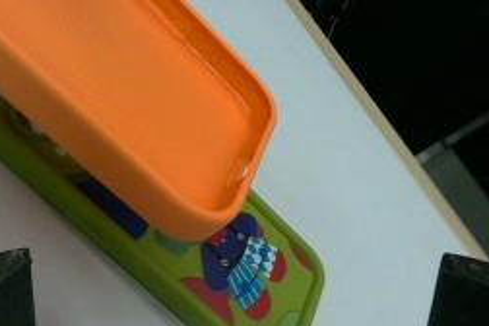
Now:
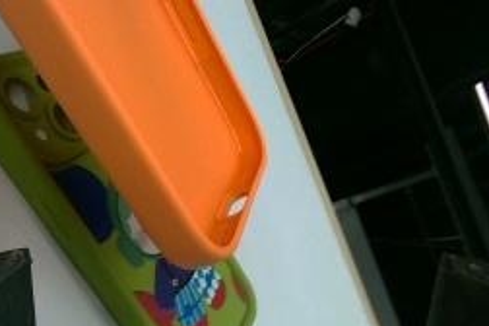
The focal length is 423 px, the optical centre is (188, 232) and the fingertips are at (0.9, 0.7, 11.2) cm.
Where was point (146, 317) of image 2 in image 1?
[198, 301]
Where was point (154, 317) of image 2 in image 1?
[206, 300]
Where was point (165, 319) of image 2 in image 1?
[220, 300]
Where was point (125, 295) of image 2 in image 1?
[171, 284]
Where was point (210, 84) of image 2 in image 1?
[201, 55]
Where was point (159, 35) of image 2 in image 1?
[135, 21]
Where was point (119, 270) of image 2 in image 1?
[160, 261]
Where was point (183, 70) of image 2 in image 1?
[166, 49]
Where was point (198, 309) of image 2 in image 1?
[256, 285]
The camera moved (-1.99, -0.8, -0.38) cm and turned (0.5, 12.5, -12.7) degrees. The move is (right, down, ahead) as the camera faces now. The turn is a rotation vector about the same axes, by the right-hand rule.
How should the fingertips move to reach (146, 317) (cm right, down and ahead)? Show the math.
Same point in image 1: (198, 301)
Lens distortion: small
Without the rotation = (198, 301) rotated by (-0.5, -12.5, 12.7) degrees = (89, 297)
Disparity in x = 89 - 146 = -57 px
Pixels from centre = 89 - 188 = -99 px
Depth = (focal length * move right - pixels from centre * move ahead) / disparity = (423 * (-1.99) - (-99) * (-0.38)) / (-57) = (-841.77 - 37.62) / (-57) = -879.39 / (-57) = 15.4 cm
Right of the camera = (x - centre x) * depth / focal length = (146 - 188) * 15.4 / 423 = -1.5 cm
Down from the camera = (y - centre y) * depth / focal length = (317 - 232) * 15.4 / 423 = 3.1 cm
From the fingertips = (right, down, depth) - fingertips = (-1.5, 3.1, 15.4) - (0.9, 0.7, 11.2) = (-2.4, 2.4, 4.2) cm
Between the fingers? no
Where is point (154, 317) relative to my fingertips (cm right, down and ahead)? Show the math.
Same point in image 1: (206, 300)
Lens distortion: small
Without the rotation = (206, 300) rotated by (-0.5, -12.5, 12.7) degrees = (97, 297)
Disparity in x = 97 - 154 = -57 px
Pixels from centre = 97 - 188 = -91 px
Depth = (focal length * move right - pixels from centre * move ahead) / disparity = (423 * (-1.99) - (-91) * (-0.38)) / (-57) = (-841.77 - 34.58) / (-57) = -876.35 / (-57) = 15.4 cm
Right of the camera = (x - centre x) * depth / focal length = (154 - 188) * 15.4 / 423 = -1.2 cm
Down from the camera = (y - centre y) * depth / focal length = (317 - 232) * 15.4 / 423 = 3.1 cm
From the fingertips = (right, down, depth) - fingertips = (-1.2, 3.1, 15.4) - (0.9, 0.7, 11.2) = (-2.1, 2.4, 4.2) cm
Between the fingers? no
